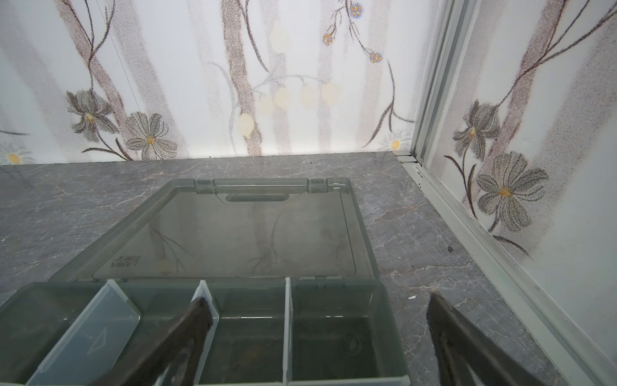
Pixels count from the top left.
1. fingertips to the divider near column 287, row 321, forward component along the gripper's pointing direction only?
3.2 cm
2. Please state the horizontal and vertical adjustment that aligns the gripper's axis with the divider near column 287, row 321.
Left: 2.2 cm, down: 5.3 cm
